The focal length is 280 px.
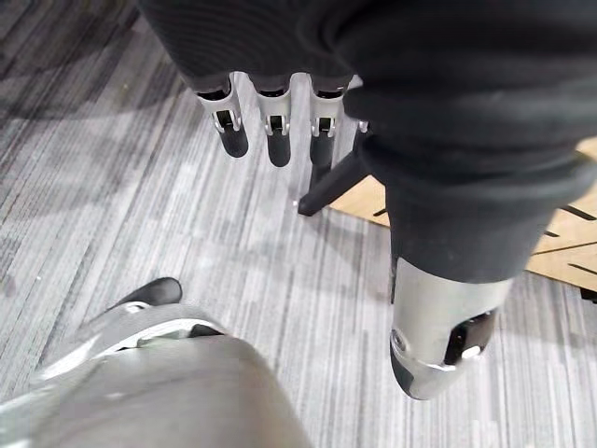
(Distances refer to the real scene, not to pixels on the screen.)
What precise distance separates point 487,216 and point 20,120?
793 millimetres

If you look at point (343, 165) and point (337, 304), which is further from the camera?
point (337, 304)

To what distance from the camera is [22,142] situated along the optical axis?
1.753 ft

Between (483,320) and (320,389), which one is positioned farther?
(320,389)

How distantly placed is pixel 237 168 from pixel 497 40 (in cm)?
68.0

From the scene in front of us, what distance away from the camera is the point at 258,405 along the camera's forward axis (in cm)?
16.5

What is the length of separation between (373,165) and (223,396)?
159mm

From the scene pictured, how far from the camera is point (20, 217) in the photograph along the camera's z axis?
19.86 inches

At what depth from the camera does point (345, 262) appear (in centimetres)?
72.7

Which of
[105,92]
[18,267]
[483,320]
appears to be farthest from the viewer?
[105,92]

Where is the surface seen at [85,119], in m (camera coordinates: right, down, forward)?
(-0.458, -0.234, 0.586)

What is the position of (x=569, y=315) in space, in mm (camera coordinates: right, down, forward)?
(993, 313, 1053)

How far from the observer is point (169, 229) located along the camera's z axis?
0.591 meters

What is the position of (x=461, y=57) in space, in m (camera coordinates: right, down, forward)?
(0.025, -0.028, 0.045)

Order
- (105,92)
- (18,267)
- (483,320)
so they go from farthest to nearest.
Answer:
(105,92) → (18,267) → (483,320)

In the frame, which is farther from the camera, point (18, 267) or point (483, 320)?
point (18, 267)

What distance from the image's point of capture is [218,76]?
0.100 metres

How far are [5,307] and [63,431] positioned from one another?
19.79 inches

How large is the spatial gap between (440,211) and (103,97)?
2.543ft

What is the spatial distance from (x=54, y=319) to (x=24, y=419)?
1.423ft

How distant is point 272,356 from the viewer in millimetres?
605

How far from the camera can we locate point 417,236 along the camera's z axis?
7.2cm

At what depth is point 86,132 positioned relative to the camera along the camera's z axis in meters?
0.581
